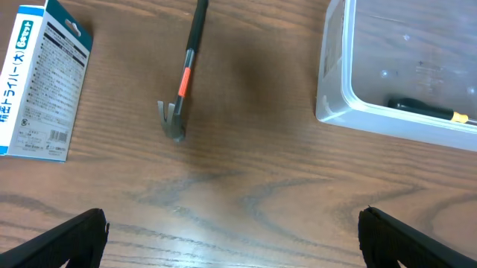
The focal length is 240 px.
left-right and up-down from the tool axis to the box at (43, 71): left: 17.8 centimeters, up: 2.8 centimeters
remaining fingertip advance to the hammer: 16.6 centimeters
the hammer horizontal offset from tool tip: left: 7.2 centimeters
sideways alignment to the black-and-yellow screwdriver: right: 21.2 centimeters
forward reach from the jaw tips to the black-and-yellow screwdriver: 21.7 centimeters
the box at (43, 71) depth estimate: 21.8 centimeters
